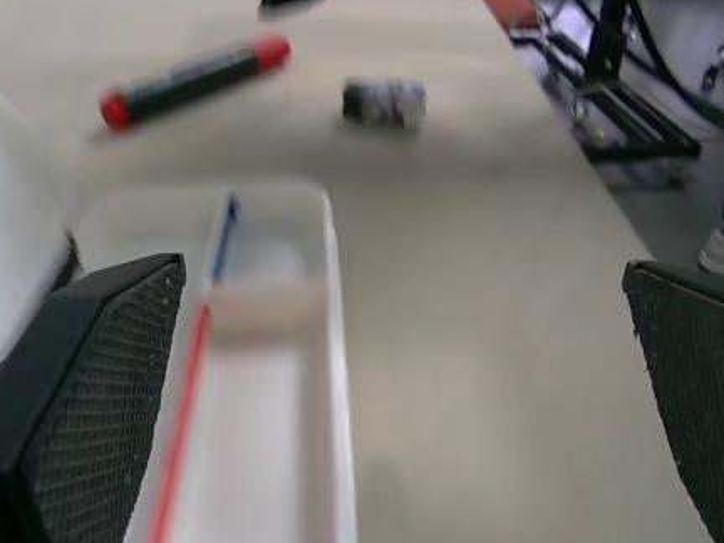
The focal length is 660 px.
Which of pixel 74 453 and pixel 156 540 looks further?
pixel 156 540

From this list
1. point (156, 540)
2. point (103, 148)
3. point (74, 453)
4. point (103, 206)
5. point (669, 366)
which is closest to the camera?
point (74, 453)

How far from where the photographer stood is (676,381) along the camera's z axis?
87mm

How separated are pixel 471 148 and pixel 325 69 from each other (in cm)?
12.6

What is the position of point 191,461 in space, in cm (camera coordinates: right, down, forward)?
(-4.2, 4.7, 16.6)

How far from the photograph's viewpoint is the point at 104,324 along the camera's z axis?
0.072 metres

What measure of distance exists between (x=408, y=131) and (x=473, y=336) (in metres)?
0.149

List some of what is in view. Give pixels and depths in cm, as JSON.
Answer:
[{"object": "case", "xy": [270, 446], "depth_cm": 17.0}, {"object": "red marker", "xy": [198, 82], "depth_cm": 34.5}, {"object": "tray", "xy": [265, 490], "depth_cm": 16.0}]

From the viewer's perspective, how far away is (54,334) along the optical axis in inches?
2.75

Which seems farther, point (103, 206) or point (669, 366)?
point (103, 206)

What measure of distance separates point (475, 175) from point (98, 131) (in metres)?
0.186

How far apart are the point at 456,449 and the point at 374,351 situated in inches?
1.67

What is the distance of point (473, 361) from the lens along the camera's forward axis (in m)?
0.200

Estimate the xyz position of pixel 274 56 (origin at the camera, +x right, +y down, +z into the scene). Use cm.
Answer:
(-5.2, -12.6, 38.1)

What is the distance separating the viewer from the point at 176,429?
17.2 centimetres

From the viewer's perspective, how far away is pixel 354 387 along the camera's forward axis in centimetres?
19.2

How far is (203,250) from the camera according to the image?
0.231m

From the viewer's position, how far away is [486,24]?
468 millimetres
